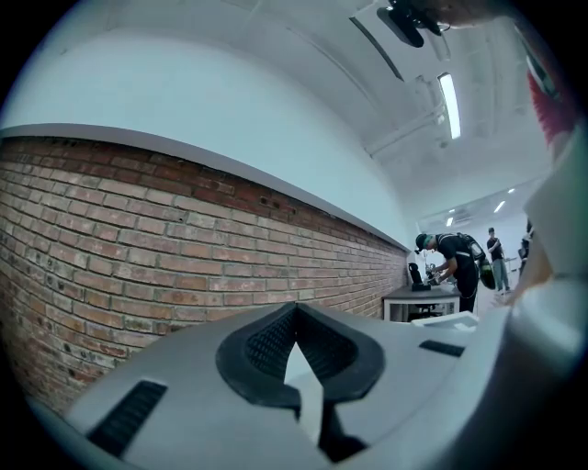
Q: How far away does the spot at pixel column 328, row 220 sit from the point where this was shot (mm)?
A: 1023 mm
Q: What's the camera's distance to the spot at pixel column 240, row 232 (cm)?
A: 60.0 cm
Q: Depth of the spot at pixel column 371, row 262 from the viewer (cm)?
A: 134.8 cm
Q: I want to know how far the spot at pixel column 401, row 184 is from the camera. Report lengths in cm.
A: 293.8 cm
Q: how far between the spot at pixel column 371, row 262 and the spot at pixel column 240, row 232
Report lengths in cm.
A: 133.6 cm
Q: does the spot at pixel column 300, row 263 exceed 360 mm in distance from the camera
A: yes
